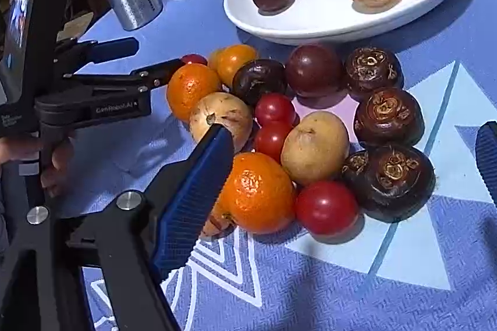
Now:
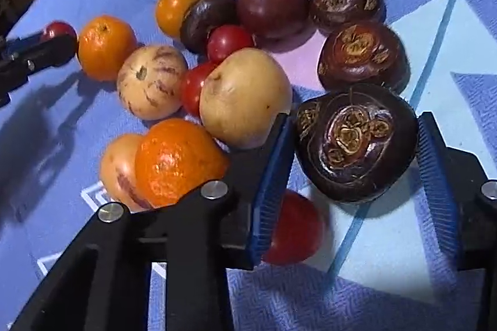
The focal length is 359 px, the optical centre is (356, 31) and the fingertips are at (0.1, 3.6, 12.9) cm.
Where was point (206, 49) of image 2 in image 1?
[258, 100]
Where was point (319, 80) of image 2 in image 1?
[355, 132]
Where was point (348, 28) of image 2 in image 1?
[377, 94]
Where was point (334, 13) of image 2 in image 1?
[364, 82]
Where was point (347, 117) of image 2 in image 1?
[385, 154]
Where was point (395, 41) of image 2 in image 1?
[413, 103]
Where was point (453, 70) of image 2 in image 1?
[456, 124]
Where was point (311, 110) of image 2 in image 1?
[363, 157]
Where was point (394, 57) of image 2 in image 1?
[413, 115]
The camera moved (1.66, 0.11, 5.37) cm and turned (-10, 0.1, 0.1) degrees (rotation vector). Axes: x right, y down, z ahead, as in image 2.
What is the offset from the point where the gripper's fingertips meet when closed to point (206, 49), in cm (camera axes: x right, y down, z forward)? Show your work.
Match in image 1: (258, 100)
Lens distortion: too large to triangulate
Depth by eye ≈ 19.1 cm
Right of the camera ≈ -8.5 cm
Down from the camera ≈ 1.0 cm
Offset = (right, down, depth) - fingertips = (-8.5, 1.0, 19.1) - (0.1, 3.6, 12.9) = (-8.6, -2.6, 6.2) cm
If I closed now, would that point be between the fingertips? no
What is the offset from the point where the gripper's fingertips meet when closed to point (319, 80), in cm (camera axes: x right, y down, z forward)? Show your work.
Match in image 1: (355, 132)
Lens distortion: small
Corrected for the turn = (355, 132) rotated by (10, -0.1, -0.1) degrees = (355, 67)
Parallax in x = 355 - 319 = 36 px
Pixels from centre = 355 - 356 = -1 px
Depth = (focal length × move right - pixels from centre × move ahead) / parallax = (359 × 1.66 - (-1) × 5.37) / 36 = (595.94 - (-5.37)) / 36 = 601.31 / 36 = 16.7 cm
Right of the camera = (x - centre x) × depth / focal length = (319 - 356) × 16.7 / 359 = -1.7 cm
Down from the camera = (y - centre y) × depth / focal length = (80 - 31) × 16.7 / 359 = 2.3 cm
Offset = (right, down, depth) - fingertips = (-1.7, 2.3, 16.7) - (0.1, 3.6, 12.9) = (-1.8, -1.3, 3.8) cm
If I closed now, would that point be between the fingertips? no
